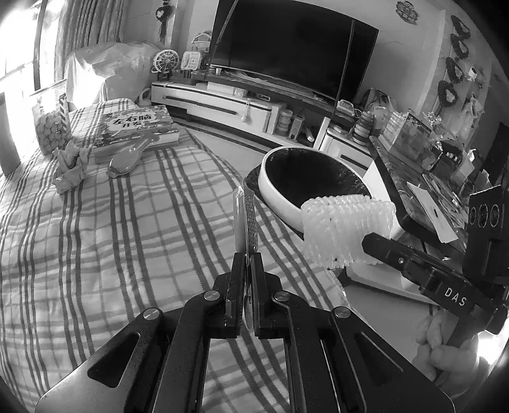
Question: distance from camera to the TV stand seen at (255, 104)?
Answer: 1.231 meters

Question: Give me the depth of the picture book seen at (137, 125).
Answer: 0.313 meters

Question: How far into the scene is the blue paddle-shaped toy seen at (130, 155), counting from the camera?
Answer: 0.245 meters

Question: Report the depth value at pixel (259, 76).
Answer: 1.264 meters

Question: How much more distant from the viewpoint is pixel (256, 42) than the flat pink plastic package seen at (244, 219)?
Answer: 0.946 meters

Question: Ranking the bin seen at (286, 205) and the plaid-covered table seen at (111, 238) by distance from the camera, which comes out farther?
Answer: The bin

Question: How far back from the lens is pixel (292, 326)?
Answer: 0.061 meters

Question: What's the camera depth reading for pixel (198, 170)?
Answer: 0.266 meters

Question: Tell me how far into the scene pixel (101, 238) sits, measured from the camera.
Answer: 0.171 meters

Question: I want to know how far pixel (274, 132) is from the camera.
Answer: 1.344 meters

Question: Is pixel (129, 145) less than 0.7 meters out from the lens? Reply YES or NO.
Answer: YES

